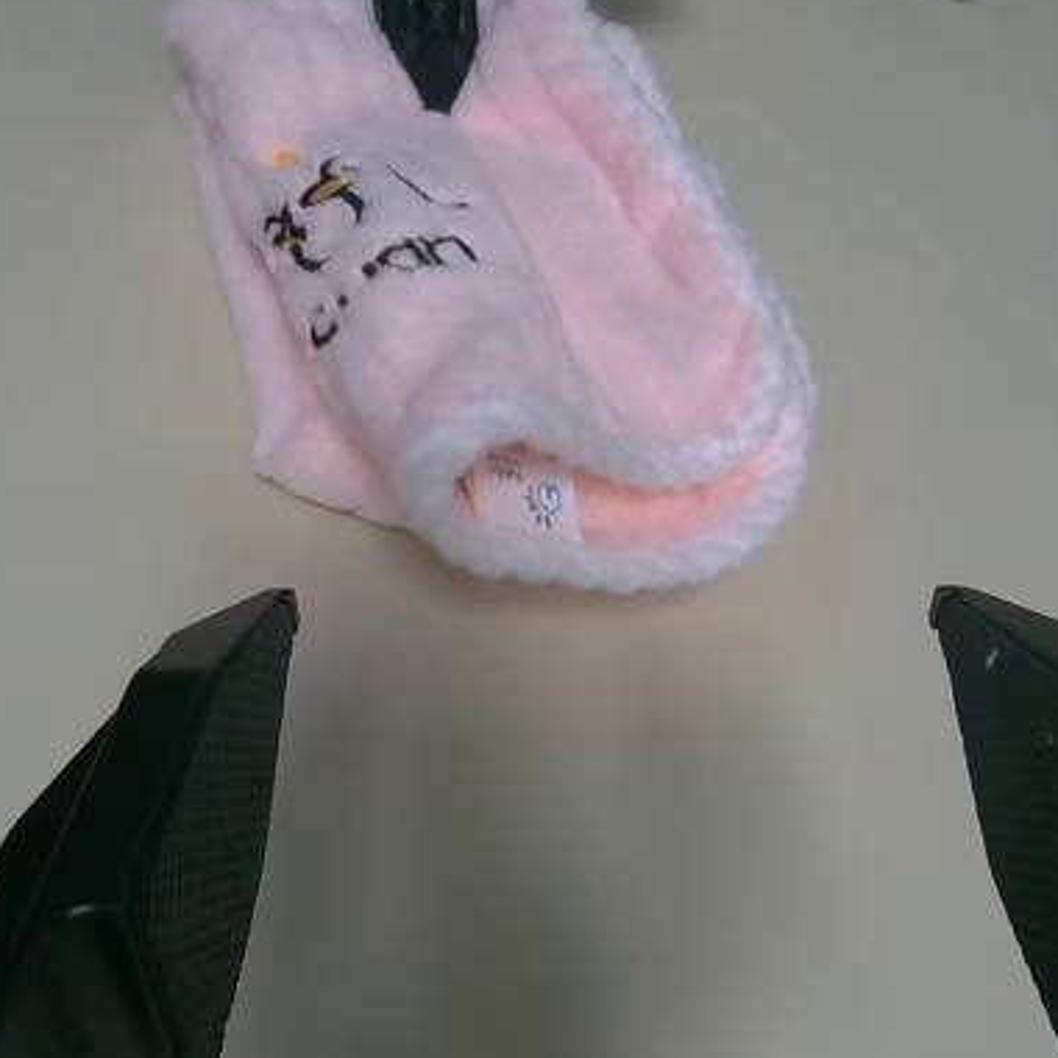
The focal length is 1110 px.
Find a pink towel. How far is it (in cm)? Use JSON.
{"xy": [524, 352], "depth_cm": 22.2}
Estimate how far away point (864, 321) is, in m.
0.333
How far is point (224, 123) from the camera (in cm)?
27.2
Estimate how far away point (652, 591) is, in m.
0.256
